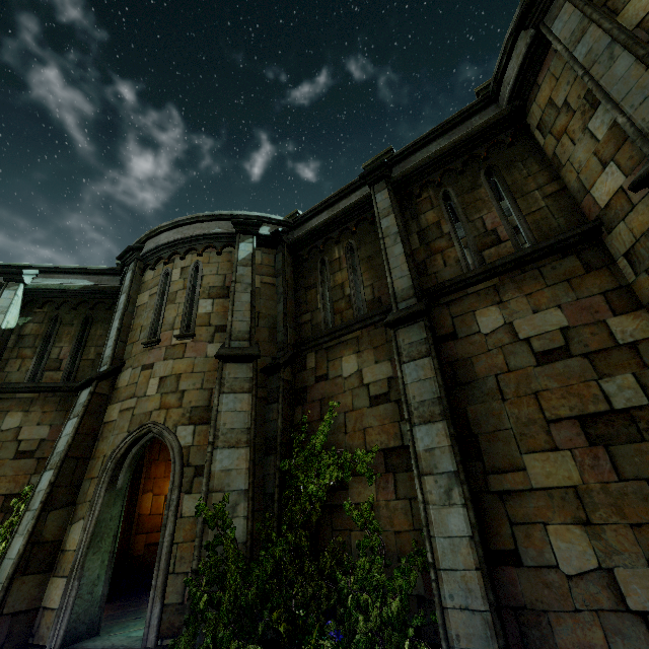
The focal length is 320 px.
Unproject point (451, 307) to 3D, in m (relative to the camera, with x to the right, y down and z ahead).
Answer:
(2.57, -0.34, 6.55)

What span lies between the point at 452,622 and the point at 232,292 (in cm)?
779

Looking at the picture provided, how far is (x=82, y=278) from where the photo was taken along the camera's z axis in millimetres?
11859

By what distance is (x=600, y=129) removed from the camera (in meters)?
5.24

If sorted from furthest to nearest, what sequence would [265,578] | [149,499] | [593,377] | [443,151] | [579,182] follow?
[149,499] > [443,151] > [579,182] > [265,578] > [593,377]

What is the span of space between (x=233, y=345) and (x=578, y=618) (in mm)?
7390

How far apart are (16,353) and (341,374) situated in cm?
1057

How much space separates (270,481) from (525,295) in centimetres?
610

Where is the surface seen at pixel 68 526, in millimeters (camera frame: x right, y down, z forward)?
(-5465, 4318, 6926)

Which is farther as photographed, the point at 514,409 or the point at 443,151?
the point at 443,151

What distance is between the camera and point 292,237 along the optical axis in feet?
34.6

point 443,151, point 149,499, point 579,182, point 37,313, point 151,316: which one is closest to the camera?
point 579,182

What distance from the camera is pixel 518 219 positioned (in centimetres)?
648

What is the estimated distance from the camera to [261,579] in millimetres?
5195

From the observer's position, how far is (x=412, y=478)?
5.57m

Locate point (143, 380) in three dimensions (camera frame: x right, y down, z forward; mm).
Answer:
(-4563, 1419, 8180)

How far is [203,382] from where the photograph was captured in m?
7.86

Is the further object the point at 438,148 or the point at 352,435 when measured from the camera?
the point at 438,148

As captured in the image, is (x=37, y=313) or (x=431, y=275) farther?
(x=37, y=313)

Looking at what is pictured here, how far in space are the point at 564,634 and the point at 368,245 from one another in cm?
768

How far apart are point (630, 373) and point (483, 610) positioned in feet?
12.0

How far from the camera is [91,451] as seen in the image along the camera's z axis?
7734 millimetres

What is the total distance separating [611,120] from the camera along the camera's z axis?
198 inches
